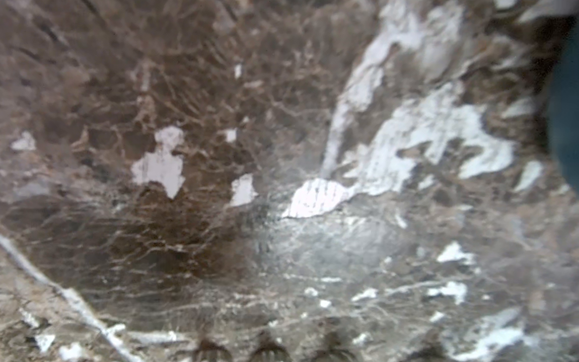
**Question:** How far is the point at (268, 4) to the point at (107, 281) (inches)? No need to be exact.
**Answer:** Around 3 in.

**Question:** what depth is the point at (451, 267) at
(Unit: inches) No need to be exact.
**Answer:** Around 5 in.

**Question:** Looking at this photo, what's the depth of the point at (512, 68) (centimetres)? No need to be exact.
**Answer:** Around 10 cm.

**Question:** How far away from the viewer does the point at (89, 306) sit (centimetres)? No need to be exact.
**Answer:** Around 10 cm.

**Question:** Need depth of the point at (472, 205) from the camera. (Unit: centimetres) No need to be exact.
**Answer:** Around 12 cm.

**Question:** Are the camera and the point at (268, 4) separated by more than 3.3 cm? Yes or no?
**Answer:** Yes.

